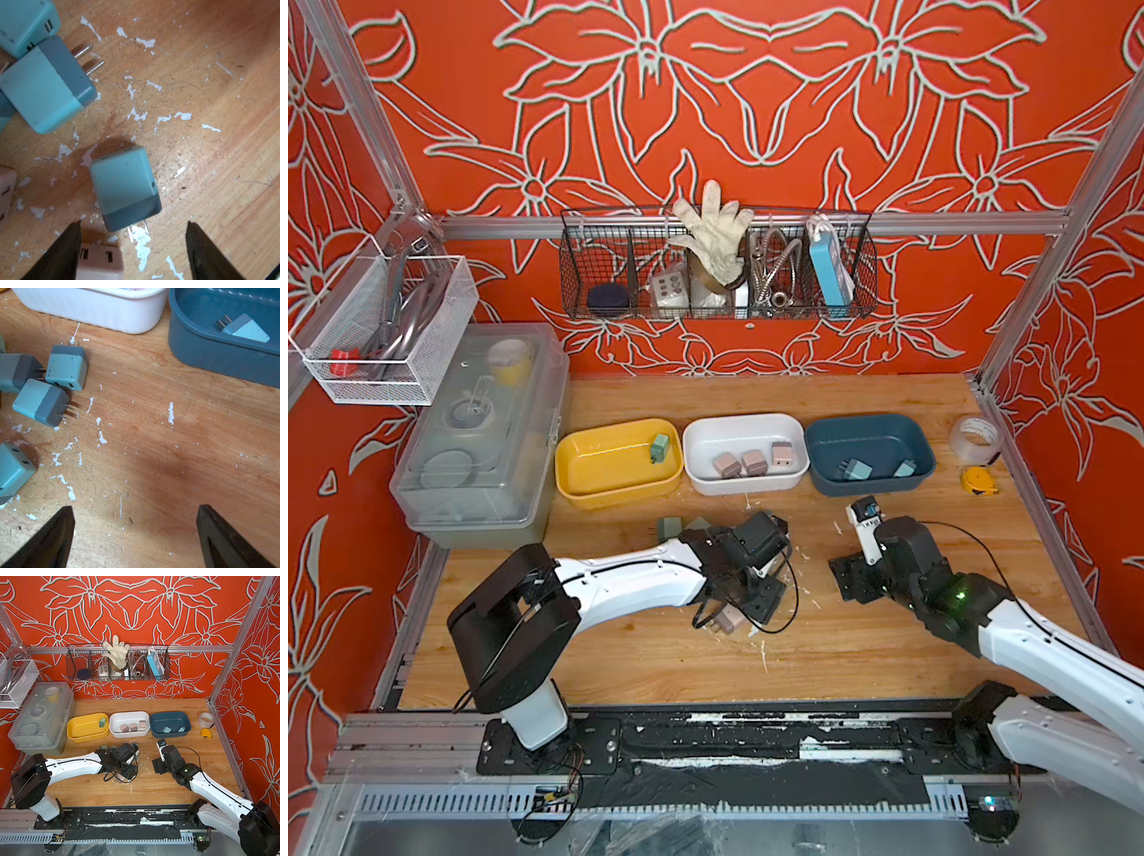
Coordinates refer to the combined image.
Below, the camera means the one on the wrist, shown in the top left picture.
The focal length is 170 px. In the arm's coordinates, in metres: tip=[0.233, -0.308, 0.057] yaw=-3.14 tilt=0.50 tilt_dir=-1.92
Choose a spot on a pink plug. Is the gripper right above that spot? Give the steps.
Pink plug: at (99, 267)
Going straight down, the gripper lands at: (127, 217)
Offset right in the picture ≈ -0.019 m
Offset up in the picture ≈ -0.032 m
Picture right, in the arm's axes = (cos(yaw), sin(yaw)) = (cos(-3.14), sin(-3.14)) = (-1.000, -0.002)
Picture up, in the arm's axes = (-sin(yaw), cos(yaw)) = (0.002, -1.000)
Move = offset right · picture right + offset up · picture up = -0.019 · (-1.000, -0.002) + (-0.032) · (0.002, -1.000) = (0.019, 0.032) m
Target = tip + move = (0.233, -0.308) + (0.019, 0.032) = (0.252, -0.276) m
Length of the move = √(0.019² + 0.032²) = 0.037 m
Lined up (within 0.02 m)? 0.037 ≥ 0.02, so no
